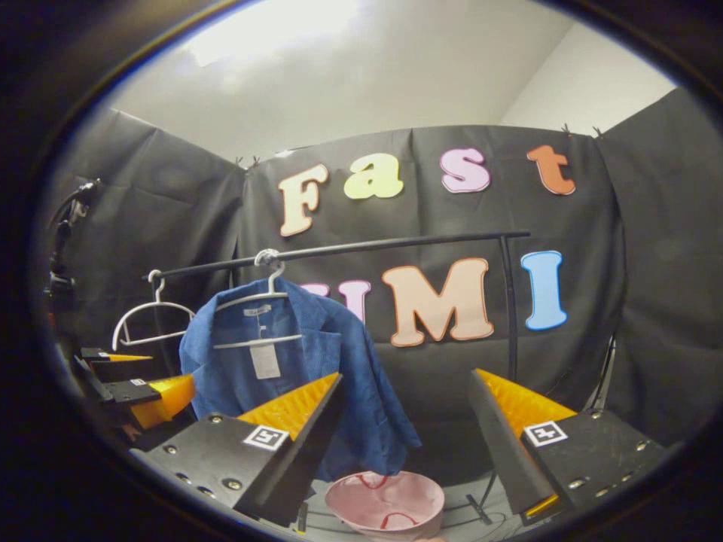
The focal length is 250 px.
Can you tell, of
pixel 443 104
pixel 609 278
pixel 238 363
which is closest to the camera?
pixel 238 363

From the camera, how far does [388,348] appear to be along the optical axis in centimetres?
81.4

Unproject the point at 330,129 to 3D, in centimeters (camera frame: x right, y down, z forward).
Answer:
(-19.9, -81.3, 101.9)

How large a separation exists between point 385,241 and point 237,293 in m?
0.30

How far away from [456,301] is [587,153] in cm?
99.2

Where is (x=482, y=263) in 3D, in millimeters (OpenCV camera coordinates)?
(395, -32, 719)

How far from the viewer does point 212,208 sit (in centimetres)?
93.1

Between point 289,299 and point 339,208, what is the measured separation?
0.60 m

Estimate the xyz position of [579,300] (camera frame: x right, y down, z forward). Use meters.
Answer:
(0.745, 0.116, 0.568)

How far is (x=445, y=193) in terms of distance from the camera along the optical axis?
0.81 metres

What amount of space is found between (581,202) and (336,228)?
0.99 meters

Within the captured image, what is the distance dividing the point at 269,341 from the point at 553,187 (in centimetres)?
105.9

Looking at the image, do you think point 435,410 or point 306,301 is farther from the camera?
point 435,410

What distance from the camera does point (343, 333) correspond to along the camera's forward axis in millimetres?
506

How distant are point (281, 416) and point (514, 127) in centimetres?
123.1

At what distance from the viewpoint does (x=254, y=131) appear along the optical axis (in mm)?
905

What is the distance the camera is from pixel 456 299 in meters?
0.75

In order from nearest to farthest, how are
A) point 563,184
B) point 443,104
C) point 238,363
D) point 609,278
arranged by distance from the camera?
point 238,363 < point 609,278 < point 563,184 < point 443,104

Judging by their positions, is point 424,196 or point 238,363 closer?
point 238,363

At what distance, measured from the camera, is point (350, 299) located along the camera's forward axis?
0.90 m

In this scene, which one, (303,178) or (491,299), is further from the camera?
(303,178)

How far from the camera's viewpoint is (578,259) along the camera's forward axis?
1.911 feet

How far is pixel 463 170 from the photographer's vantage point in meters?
0.79
